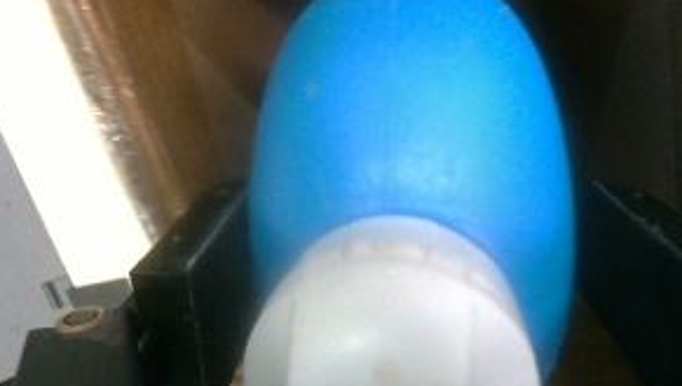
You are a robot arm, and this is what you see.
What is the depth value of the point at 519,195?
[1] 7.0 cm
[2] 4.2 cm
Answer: 1
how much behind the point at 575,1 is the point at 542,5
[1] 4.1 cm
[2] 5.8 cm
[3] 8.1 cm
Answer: 1
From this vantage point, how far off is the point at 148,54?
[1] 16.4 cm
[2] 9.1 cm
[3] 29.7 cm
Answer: 2
